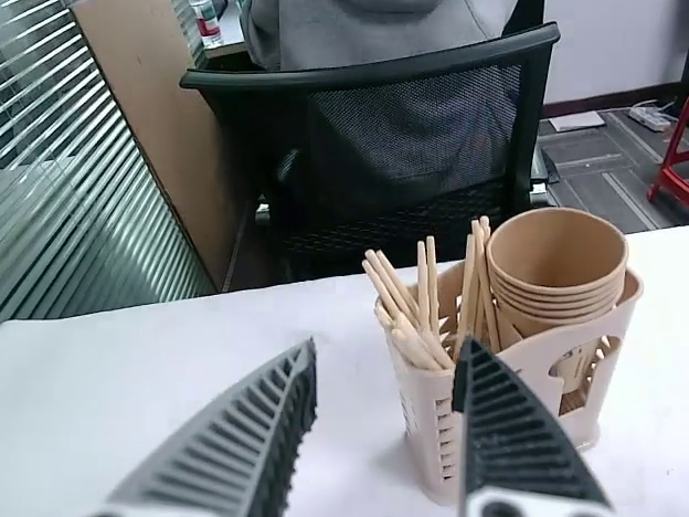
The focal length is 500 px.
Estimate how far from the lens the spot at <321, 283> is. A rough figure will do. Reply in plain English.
In camera coordinates, the spot at <321, 283> has a depth of 56cm.

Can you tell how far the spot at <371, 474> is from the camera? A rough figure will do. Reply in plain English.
In camera coordinates, the spot at <371, 474> has a depth of 38cm.

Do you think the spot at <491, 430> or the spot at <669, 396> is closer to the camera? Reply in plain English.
For the spot at <491, 430> versus the spot at <669, 396>, closer to the camera is the spot at <491, 430>.

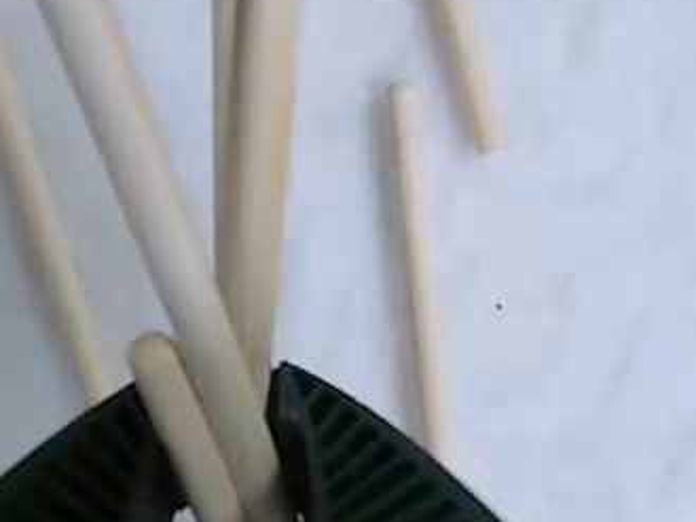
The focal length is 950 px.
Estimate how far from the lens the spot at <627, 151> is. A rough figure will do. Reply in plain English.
In camera coordinates, the spot at <627, 151> has a depth of 17cm.

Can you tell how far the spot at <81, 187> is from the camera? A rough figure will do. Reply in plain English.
In camera coordinates, the spot at <81, 187> has a depth of 17cm.

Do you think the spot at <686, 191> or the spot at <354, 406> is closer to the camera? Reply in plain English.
For the spot at <686, 191> versus the spot at <354, 406>, closer to the camera is the spot at <354, 406>.

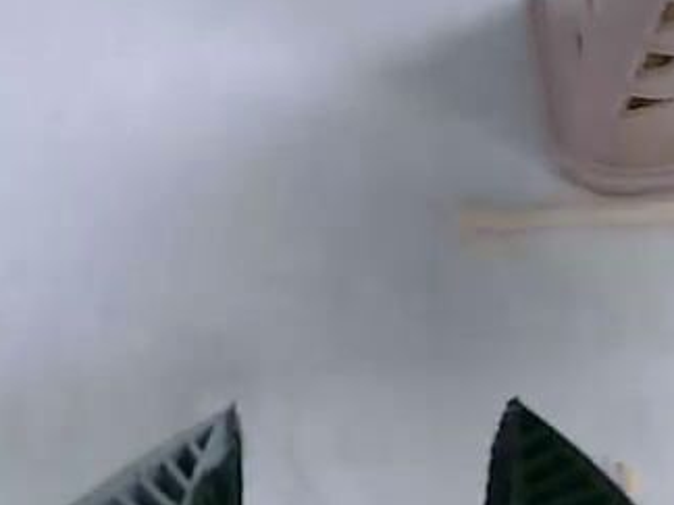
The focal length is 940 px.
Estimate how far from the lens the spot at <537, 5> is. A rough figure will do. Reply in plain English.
In camera coordinates, the spot at <537, 5> has a depth of 23cm.

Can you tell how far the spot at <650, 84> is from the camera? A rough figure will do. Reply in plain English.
In camera coordinates, the spot at <650, 84> has a depth of 19cm.

